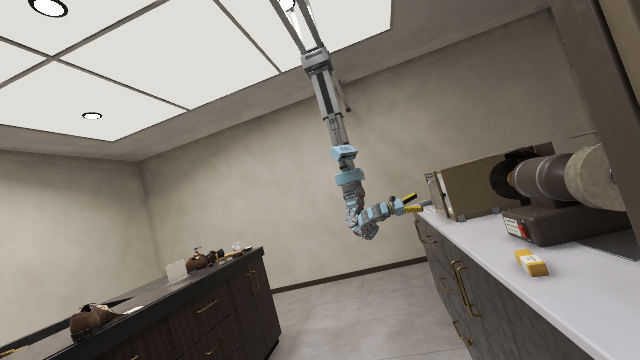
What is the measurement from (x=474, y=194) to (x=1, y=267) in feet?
15.042

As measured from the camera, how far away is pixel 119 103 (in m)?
2.881

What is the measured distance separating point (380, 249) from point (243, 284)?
2.253 meters

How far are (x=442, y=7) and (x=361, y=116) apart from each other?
1.611 metres

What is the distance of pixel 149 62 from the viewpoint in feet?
7.805

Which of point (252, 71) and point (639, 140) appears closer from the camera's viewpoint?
point (639, 140)

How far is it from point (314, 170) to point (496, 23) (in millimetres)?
3151

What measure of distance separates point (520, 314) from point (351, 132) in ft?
11.653

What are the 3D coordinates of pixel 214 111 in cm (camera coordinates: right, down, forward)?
(-149.0, -96.7, 373.2)

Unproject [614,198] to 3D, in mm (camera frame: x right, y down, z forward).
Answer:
(613, 38, 550)

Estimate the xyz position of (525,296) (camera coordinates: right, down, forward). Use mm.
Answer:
(404, 229, 520)

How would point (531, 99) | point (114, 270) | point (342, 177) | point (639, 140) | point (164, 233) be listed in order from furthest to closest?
point (164, 233) > point (114, 270) > point (531, 99) > point (342, 177) > point (639, 140)

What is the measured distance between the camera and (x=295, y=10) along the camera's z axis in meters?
2.250

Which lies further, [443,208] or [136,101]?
[136,101]

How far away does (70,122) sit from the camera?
298.1cm

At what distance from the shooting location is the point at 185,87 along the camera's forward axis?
2.932 metres

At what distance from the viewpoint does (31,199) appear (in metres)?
3.280

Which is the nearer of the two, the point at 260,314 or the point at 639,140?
the point at 639,140

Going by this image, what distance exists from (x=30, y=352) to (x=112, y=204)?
149.59 inches

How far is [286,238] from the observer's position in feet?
13.839

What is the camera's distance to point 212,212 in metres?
4.525

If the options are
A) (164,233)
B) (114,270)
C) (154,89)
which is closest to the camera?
(154,89)

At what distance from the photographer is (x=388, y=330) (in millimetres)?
2282
